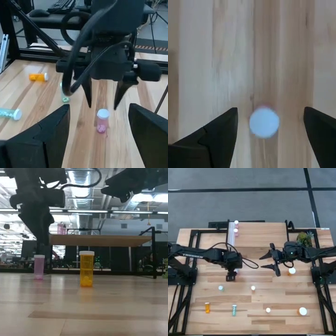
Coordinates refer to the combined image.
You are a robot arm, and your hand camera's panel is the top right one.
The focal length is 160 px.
Query: My fingers need to get to the white cap at 263,121. Left or right, up or down, forward or back, by how much each? No need to be exact.
Result: left: 4 millimeters; down: 20 millimeters; forward: 23 millimeters
